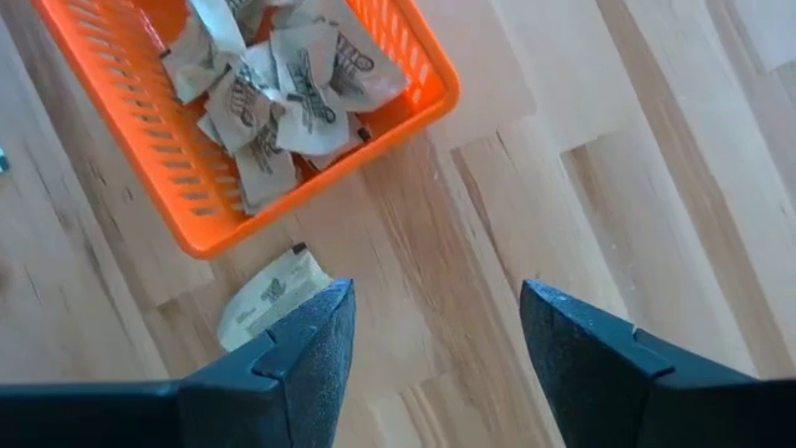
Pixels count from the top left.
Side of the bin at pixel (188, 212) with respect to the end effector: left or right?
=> Left
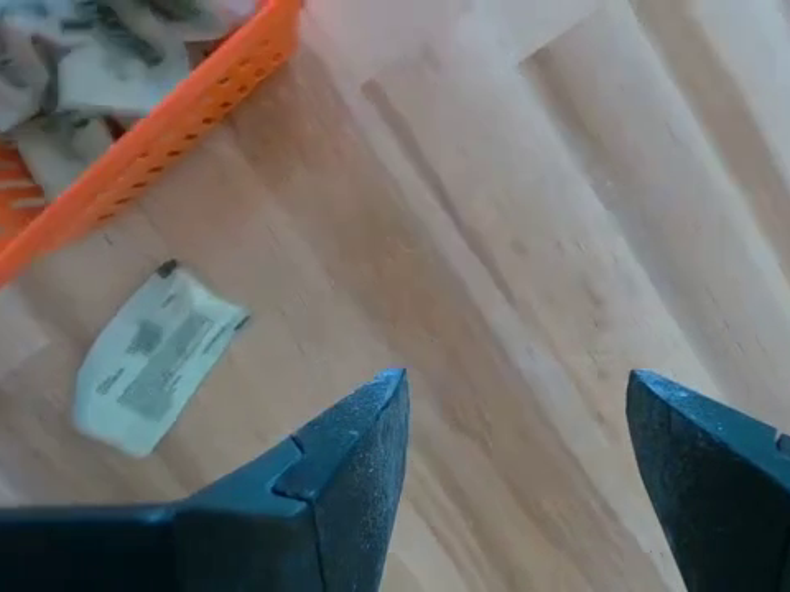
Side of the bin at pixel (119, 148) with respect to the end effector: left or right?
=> Left
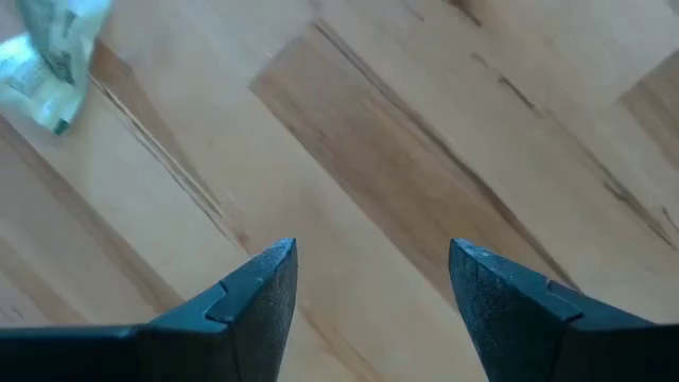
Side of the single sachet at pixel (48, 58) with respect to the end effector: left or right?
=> Left
